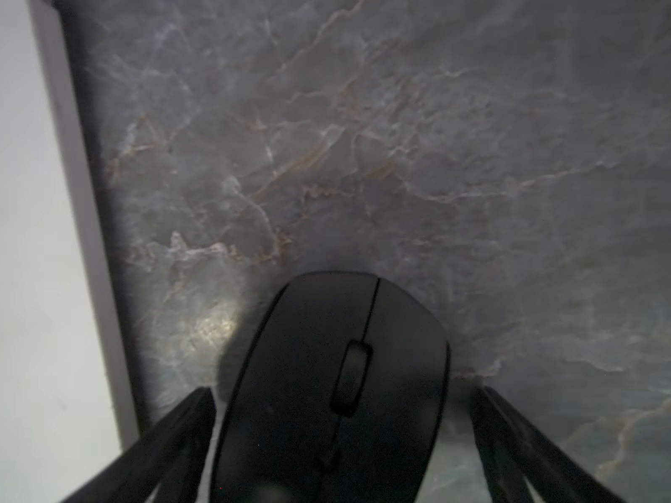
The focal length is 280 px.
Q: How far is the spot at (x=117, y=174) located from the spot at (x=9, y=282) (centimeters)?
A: About 4.2 centimetres
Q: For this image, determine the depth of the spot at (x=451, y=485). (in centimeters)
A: About 10.5 centimetres
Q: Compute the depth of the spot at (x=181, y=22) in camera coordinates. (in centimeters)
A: About 7.6 centimetres
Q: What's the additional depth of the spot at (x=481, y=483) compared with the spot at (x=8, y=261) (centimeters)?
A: About 2.1 centimetres
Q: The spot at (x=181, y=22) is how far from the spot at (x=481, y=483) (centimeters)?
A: About 16.9 centimetres
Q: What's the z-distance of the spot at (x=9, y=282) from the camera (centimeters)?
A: About 8.5 centimetres
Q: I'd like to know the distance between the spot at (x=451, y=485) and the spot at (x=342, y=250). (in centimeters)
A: About 9.2 centimetres
